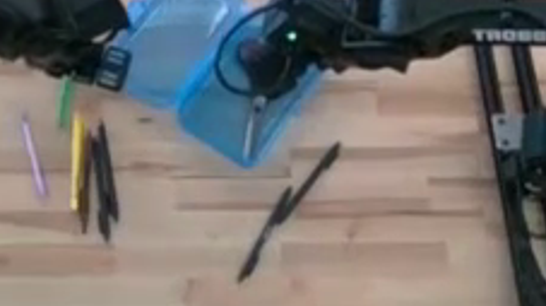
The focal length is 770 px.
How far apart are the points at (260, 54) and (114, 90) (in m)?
0.22
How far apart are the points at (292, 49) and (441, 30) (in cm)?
22.3
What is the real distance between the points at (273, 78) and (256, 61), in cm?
2.9
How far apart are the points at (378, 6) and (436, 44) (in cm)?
6.7
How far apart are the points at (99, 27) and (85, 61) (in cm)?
11.3
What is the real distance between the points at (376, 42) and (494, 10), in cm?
10.9
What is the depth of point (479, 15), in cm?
71.1
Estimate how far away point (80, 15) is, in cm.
89.9
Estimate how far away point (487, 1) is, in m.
0.71
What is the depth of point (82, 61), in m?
1.01
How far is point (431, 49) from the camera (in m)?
0.73
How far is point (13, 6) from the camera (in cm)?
82.4
